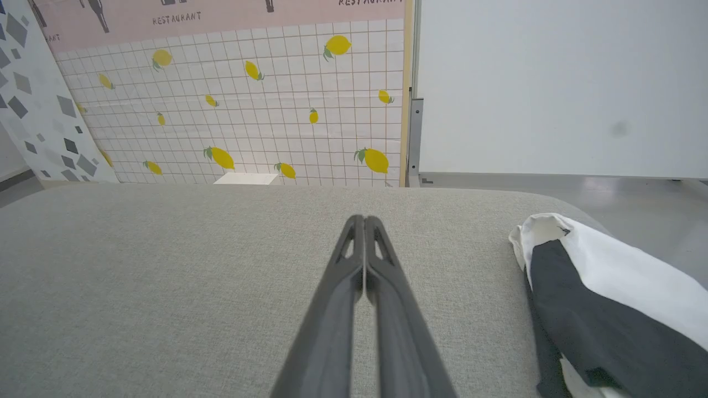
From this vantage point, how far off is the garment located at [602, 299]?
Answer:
approximately 21.4 cm
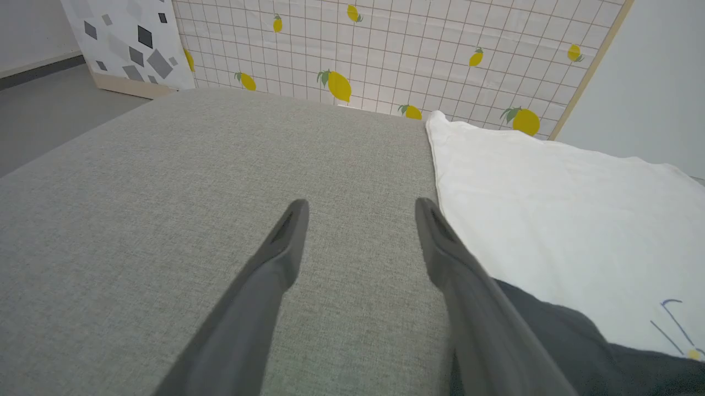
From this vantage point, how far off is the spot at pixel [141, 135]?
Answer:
approximately 29.0 cm
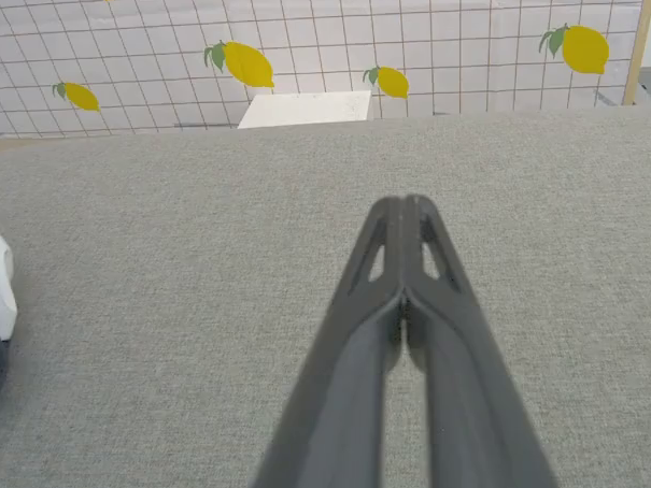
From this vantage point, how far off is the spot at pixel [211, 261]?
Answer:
approximately 31.9 cm
